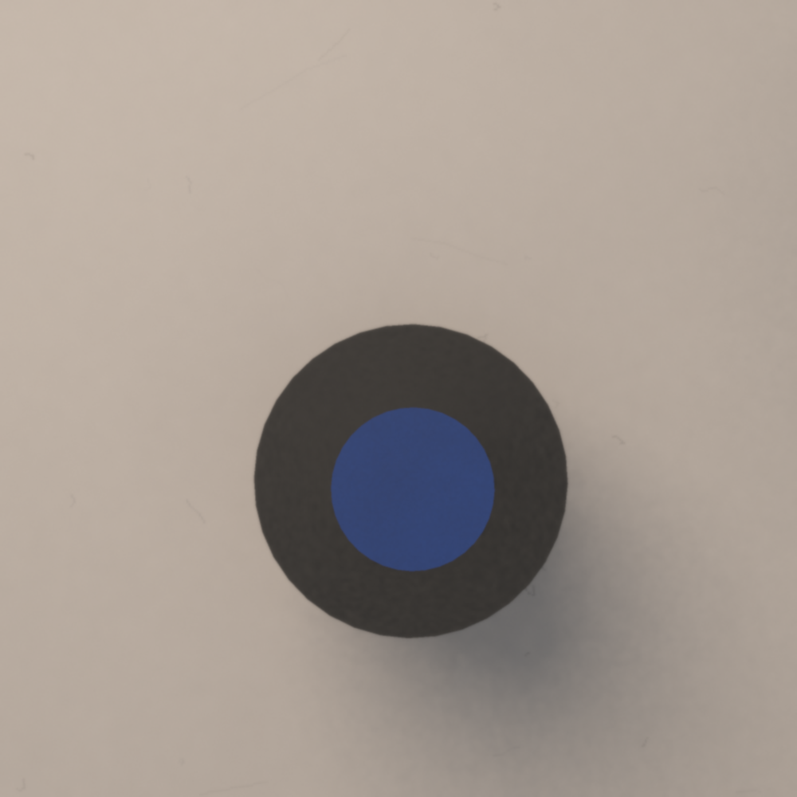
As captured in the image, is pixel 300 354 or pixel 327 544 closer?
pixel 327 544

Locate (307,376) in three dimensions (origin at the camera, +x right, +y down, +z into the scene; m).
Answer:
(-0.019, -0.005, 0.389)

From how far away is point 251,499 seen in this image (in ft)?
1.700

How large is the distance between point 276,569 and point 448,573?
15.7 centimetres

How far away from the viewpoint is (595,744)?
0.517 metres

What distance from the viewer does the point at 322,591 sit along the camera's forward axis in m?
0.385

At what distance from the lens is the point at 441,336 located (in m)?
0.389

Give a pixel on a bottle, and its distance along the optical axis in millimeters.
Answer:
(410, 480), 338 millimeters

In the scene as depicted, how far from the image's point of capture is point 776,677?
51.7 cm

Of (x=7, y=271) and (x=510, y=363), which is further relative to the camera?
(x=7, y=271)

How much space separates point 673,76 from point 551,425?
0.550ft

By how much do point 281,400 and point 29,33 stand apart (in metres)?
0.184

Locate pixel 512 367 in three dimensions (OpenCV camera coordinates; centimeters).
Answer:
(2.4, -0.7, 39.1)

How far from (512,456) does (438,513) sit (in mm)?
38

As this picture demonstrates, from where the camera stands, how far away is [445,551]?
33.8cm

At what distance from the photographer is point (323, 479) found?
365 mm

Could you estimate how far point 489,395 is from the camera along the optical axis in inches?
14.81
